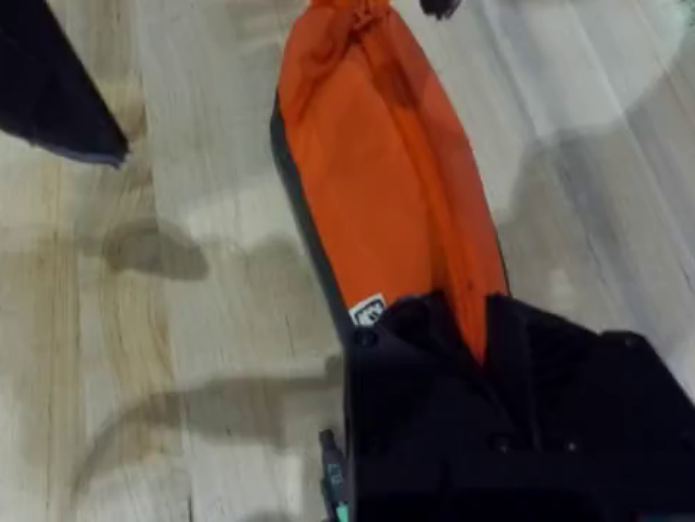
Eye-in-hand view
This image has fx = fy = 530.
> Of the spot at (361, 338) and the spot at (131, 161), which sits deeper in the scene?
The spot at (131, 161) is more distant.
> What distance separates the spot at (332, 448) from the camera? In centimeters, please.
Somewhere near 24.9 centimetres.
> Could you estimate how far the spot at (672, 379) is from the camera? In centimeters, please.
Roughly 14.6 centimetres from the viewpoint.
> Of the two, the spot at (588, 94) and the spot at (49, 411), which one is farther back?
The spot at (588, 94), I'd say.
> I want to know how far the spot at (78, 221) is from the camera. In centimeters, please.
Roughly 29.5 centimetres from the viewpoint.
